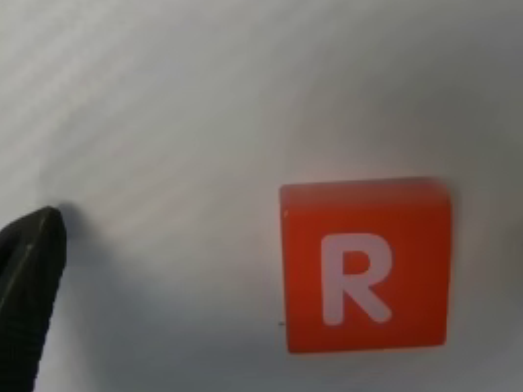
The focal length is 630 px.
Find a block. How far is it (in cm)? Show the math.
Position in the image: (365, 228)
Endpoints: (285, 269), (451, 260)
Size in the image = sqrt((451 - 285)^2 + (269 - 260)^2) = 166 px
Physical size ≈ 2.8 cm
Depth = focal length * physical size / size in the image = 630 * 2.8 / 166 = 10.6 cm
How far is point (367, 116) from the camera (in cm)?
11.4
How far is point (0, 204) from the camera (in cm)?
12.2
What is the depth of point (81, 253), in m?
0.125
